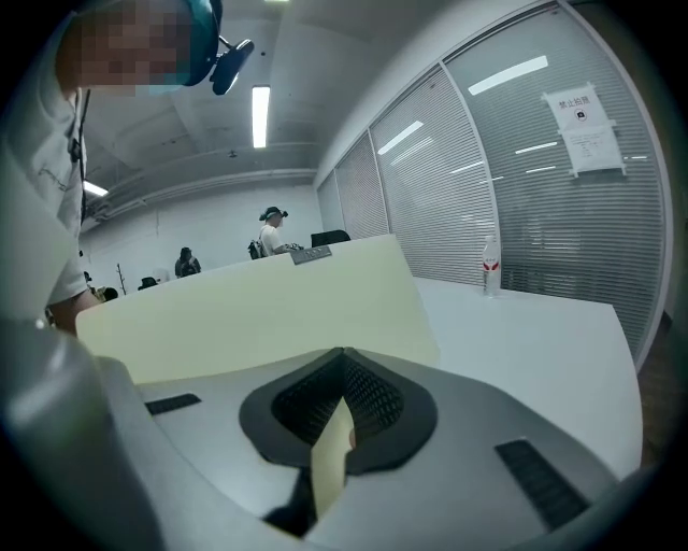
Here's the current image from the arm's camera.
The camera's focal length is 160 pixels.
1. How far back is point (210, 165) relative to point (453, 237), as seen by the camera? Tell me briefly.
Subtracting the depth of point (453, 237) from that of point (210, 165) gives 132 cm.
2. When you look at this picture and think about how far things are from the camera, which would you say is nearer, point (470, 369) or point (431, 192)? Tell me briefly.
Comparing how far point (470, 369) and point (431, 192) are from the camera, the nearer is point (470, 369).
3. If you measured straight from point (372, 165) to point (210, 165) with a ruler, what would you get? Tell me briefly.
In the real scene, point (372, 165) and point (210, 165) are separated by 338 cm, point to point.
